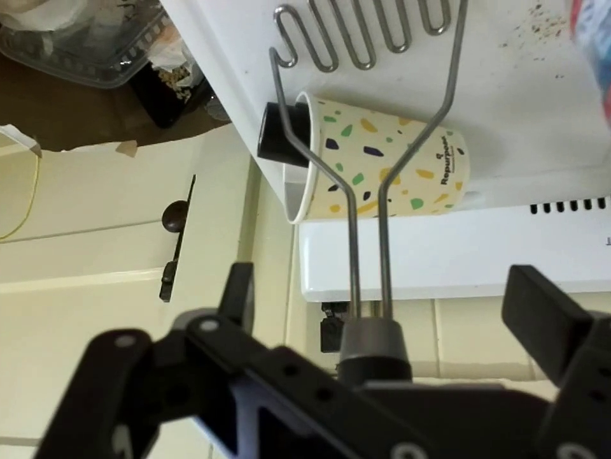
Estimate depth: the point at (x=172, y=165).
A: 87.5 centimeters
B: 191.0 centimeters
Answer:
A
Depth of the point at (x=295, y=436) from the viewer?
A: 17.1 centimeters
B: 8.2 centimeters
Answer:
B
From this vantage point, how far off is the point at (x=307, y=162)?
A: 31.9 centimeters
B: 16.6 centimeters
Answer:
A
